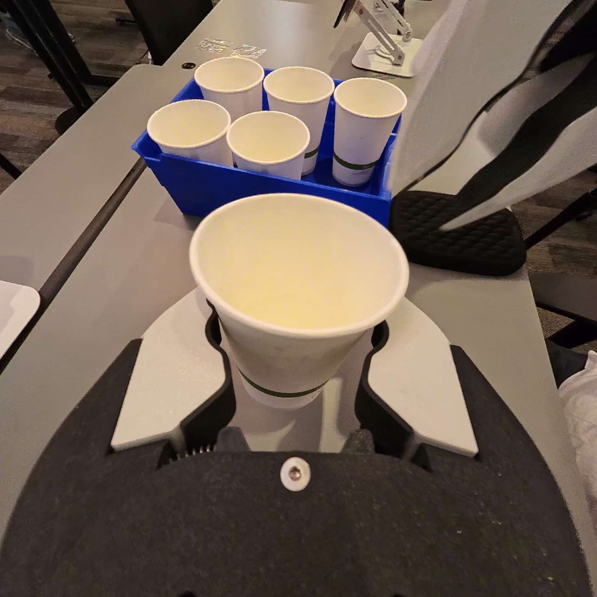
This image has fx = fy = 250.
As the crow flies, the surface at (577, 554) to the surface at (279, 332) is 3 inches.
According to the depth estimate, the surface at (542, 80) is 4 inches from the camera.
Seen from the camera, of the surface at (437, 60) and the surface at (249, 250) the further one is the surface at (249, 250).
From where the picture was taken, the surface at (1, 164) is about 29 inches away.
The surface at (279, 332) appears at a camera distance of 3 inches.
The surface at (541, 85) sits 4 inches from the camera.
